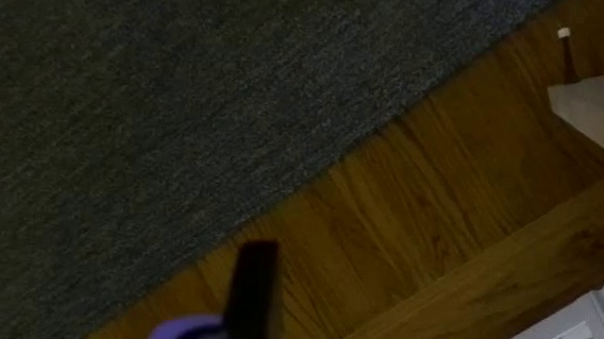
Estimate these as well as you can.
Find the difference in distance from the camera, the spot at x=20, y=322 versus the spot at x=450, y=129.
0.20 m

What's the distance from my viewpoint to the spot at x=274, y=112?
1.24 m

I want to know how far the spot at x=305, y=294 is from the camera.
1.28 m

How far away from the viewer does the spot at x=227, y=250 sit?
1.29 m

Say whether the spot at x=21, y=164 is located less than 2 m from the camera that shot this. (yes/no)
yes

